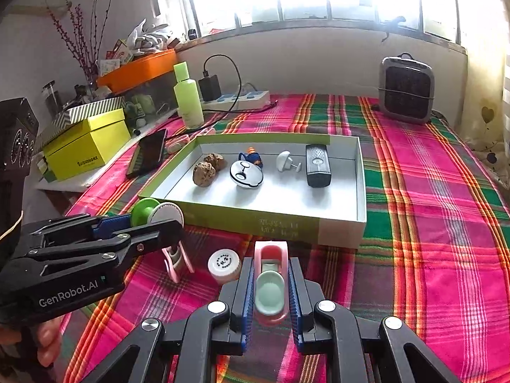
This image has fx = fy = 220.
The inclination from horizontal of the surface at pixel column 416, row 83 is 87 degrees.
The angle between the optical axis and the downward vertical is 51 degrees.
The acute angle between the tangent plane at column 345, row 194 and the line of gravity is 89 degrees.
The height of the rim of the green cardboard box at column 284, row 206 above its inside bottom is 36 mm.
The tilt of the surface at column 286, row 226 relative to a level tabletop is 89 degrees.
